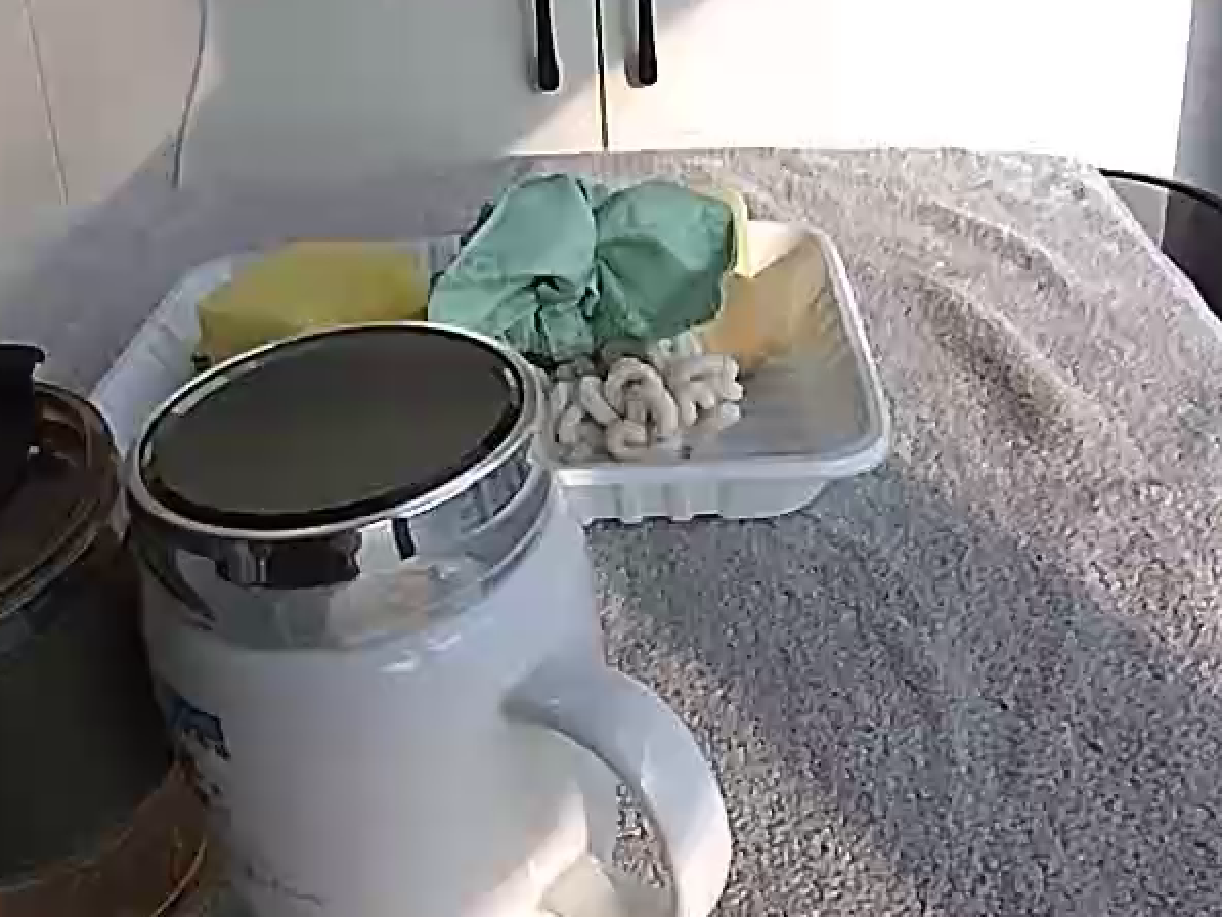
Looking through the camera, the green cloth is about 0.38m away.
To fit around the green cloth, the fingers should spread 0.06m.
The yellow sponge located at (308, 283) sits 0.42m from the camera.
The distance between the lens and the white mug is 0.21m.
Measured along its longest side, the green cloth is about 0.09m.
